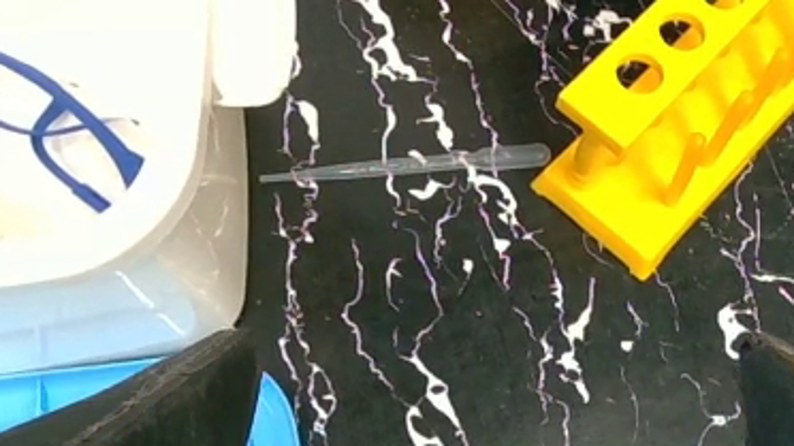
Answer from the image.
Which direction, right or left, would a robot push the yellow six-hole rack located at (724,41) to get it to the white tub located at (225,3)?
left
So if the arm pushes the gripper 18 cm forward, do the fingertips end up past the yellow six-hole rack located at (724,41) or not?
No.
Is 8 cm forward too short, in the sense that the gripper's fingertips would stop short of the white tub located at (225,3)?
Yes.
